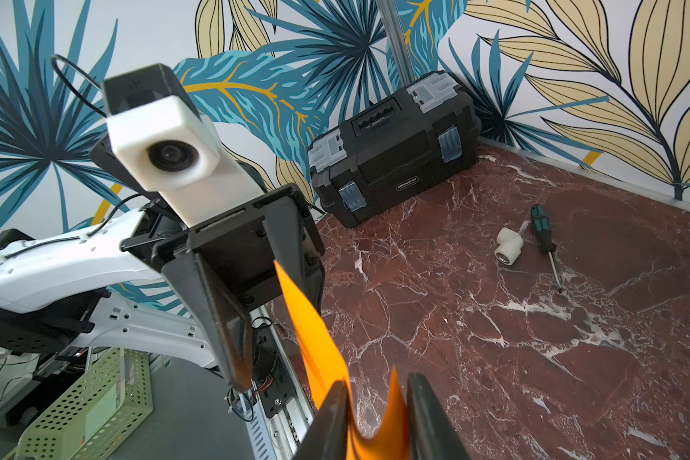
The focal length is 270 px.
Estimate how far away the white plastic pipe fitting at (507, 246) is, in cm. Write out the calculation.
Real size ≈ 6.4 cm
Edges: (502, 263), (513, 230)
Size in pixels = √((513 − 502)² + (263 − 230)²) = 35 px
Depth = focal length × real size ÷ size in pixels = 270 × 6.4 ÷ 35 = 49.4 cm
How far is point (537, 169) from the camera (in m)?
0.620
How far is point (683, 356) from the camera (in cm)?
36.8
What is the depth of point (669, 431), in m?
0.338
